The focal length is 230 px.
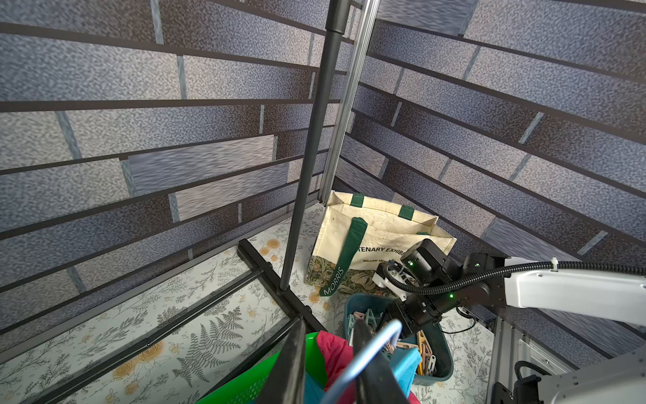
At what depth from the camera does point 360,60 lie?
0.742 meters

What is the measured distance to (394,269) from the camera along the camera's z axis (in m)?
0.487

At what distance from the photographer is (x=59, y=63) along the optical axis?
0.309 m

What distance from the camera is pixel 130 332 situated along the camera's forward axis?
45.4 cm

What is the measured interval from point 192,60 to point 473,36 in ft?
2.097

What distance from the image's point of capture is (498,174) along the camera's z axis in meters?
0.604

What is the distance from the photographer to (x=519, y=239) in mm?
616

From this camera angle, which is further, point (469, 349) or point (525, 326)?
point (525, 326)

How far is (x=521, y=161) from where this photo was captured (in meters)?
0.567

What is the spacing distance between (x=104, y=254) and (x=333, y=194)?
1.674ft

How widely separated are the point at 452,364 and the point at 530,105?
575 mm

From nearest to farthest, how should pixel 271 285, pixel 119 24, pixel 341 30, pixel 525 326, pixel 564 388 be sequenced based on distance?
pixel 341 30 < pixel 119 24 < pixel 564 388 < pixel 271 285 < pixel 525 326

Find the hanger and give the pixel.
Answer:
[367, 354]

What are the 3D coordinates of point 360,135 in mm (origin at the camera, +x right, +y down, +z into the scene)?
(125, -224, 840)

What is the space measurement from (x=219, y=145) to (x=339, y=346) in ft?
1.607

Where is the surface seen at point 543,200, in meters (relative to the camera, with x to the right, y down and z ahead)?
(0.536, 0.000, 0.561)

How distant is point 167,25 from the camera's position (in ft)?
1.233
